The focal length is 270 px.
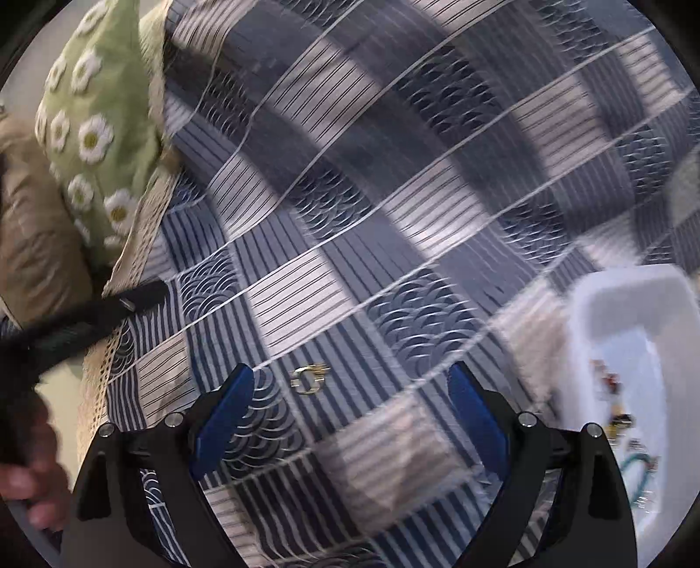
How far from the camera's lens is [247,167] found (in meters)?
0.25

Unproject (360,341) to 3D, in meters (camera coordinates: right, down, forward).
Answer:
(0.009, 0.037, 0.195)

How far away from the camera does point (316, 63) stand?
16.0 centimetres

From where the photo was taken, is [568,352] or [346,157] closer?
[568,352]

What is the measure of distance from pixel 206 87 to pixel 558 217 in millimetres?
366

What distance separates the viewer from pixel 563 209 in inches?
7.16

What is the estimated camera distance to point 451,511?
0.12 metres

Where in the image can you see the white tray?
(630,315)

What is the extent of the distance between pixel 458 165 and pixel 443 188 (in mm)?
27

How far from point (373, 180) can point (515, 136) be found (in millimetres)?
135

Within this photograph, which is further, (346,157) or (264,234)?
(264,234)

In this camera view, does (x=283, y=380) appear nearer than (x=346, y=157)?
Yes

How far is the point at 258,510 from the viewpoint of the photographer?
138mm

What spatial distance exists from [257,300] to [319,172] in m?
0.13

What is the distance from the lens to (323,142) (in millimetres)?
214

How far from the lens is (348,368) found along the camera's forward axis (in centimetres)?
18.6

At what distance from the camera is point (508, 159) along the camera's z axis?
0.18 meters

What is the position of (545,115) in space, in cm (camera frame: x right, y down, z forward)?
(15.9, -14.1, 13.7)
